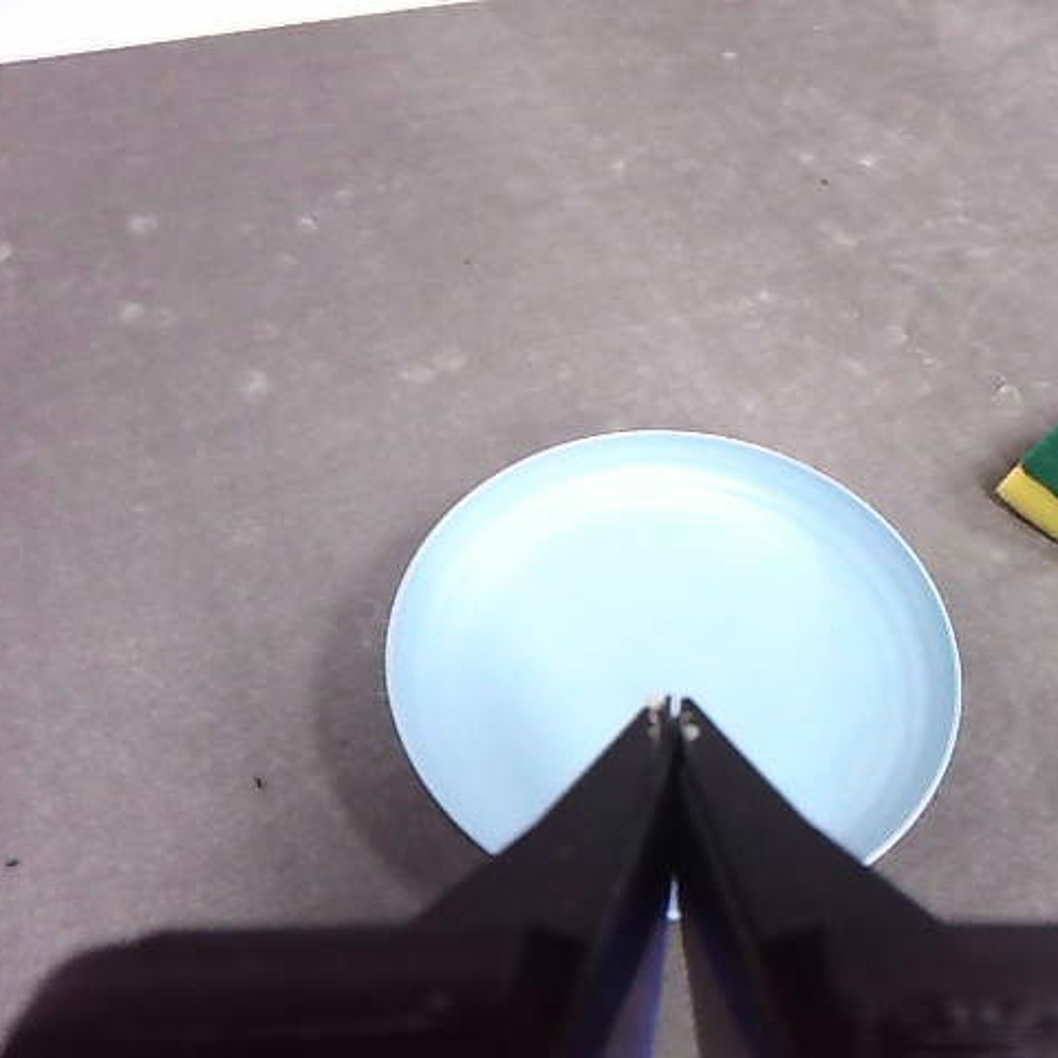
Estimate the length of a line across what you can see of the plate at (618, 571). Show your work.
Physical span ≈ 20.3 cm
Edge pixels: (389, 637), (955, 651)
Apparent span = √((955 − 389)² + (651 − 637)²) = 566 px
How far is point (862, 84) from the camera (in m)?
0.708
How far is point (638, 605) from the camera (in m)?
0.391
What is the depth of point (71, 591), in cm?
37.7
